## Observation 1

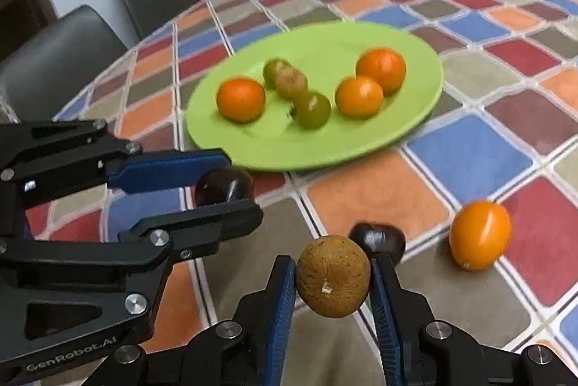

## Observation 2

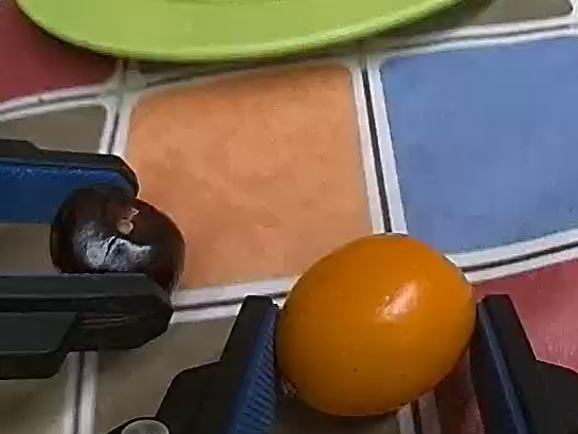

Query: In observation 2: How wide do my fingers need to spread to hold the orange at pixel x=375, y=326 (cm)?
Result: 3.3
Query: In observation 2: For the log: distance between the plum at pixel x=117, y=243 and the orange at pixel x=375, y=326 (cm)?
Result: 5.5
